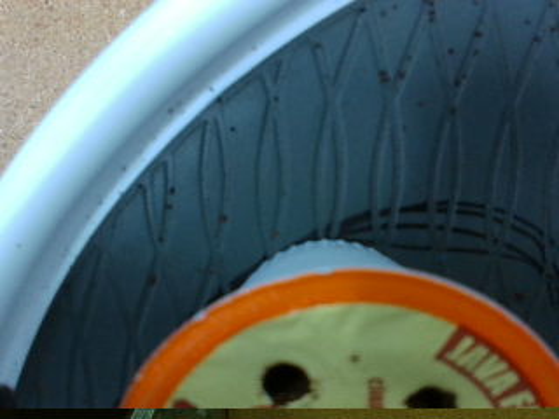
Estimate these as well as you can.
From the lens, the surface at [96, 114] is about 3.3 in away.
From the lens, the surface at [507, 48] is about 3.5 in away.
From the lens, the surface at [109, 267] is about 3.8 in away.
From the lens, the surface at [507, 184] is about 3.6 in away.
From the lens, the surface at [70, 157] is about 3.4 in away.
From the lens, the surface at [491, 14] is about 3.5 in away.
